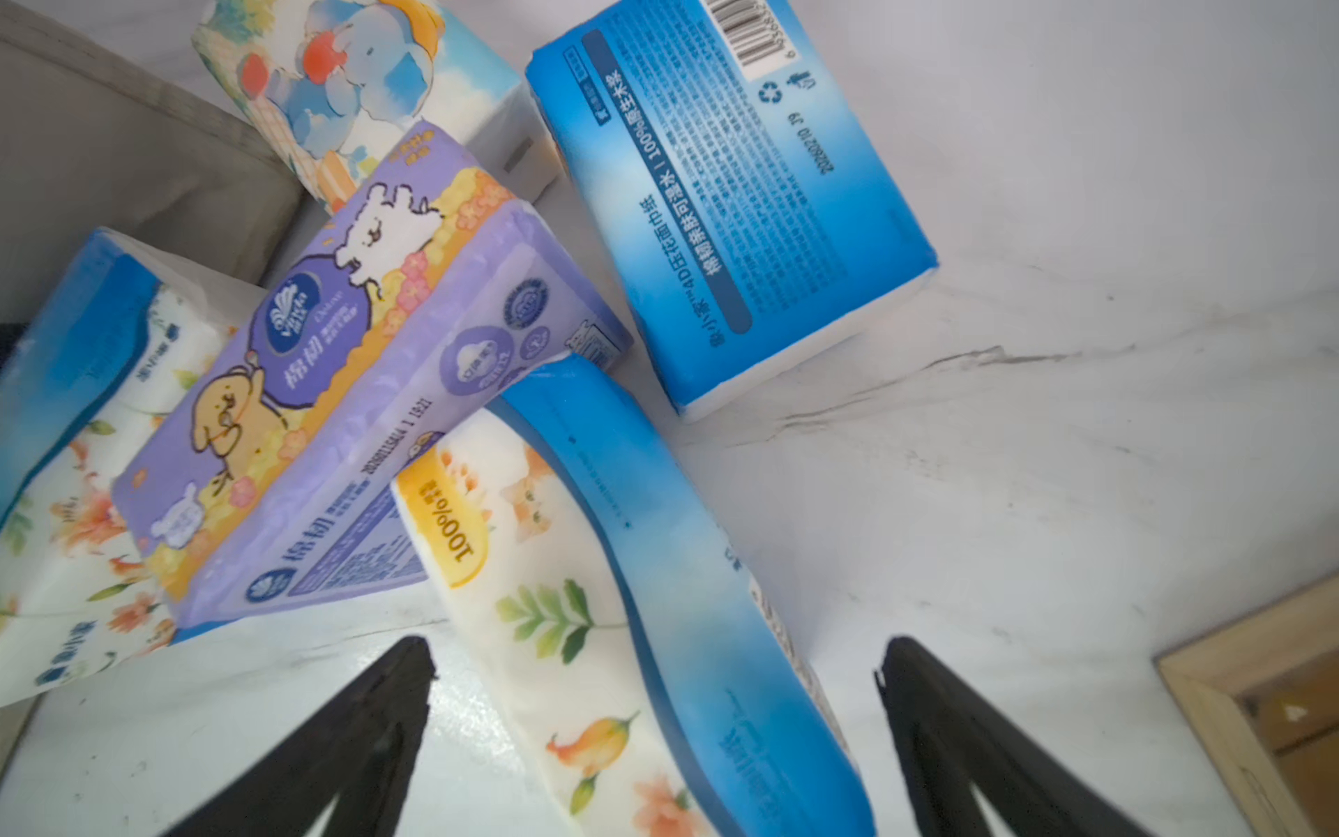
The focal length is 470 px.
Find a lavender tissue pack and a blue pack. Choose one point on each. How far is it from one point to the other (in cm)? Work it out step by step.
Lavender tissue pack: at (434, 291), depth ≈ 11.8 cm
Blue pack: at (764, 236), depth ≈ 14.3 cm
Offset across the image ≈ 9.2 cm
Depth offset = 14.3 - 11.8 = 2.5 cm
Total distance = √(offset across the image² + depth offset²) = √(9.2² + 2.5²) = 9.5 cm
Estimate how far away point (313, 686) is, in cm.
22.1
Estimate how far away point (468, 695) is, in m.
0.211
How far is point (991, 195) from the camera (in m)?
0.204
